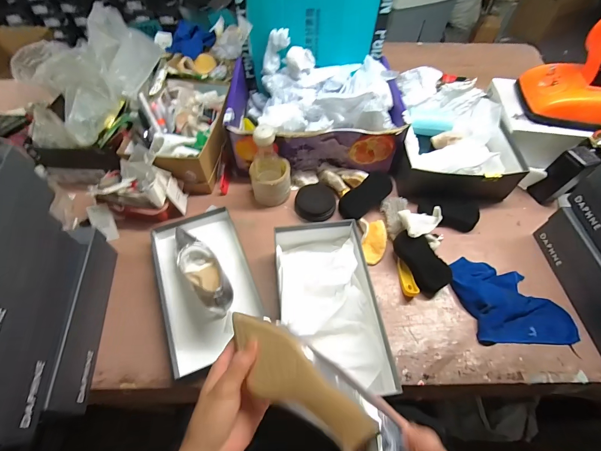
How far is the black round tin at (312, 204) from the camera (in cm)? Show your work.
Edges: (294, 202), (336, 202)
Real size ≈ 9.7 cm
Size in pixels = 336 − 294 = 42 px
Focal length ≈ 300 px
Depth = focal length × real size / size in pixels = 300 × 9.7 / 42 = 69.3 cm
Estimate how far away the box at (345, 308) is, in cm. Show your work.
Edges: (333, 222), (381, 396)
Real size ≈ 32.0 cm
Size in pixels = √((381 − 333)² + (396 − 222)²) = 180 px
Depth = focal length × real size / size in pixels = 300 × 32.0 / 180 = 53.3 cm
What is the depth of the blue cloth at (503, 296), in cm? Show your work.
Edges: (449, 265), (579, 340)
Real size ≈ 28.3 cm
Size in pixels = √((579 − 449)² + (340 − 265)²) = 150 px
Depth = focal length × real size / size in pixels = 300 × 28.3 / 150 = 56.6 cm
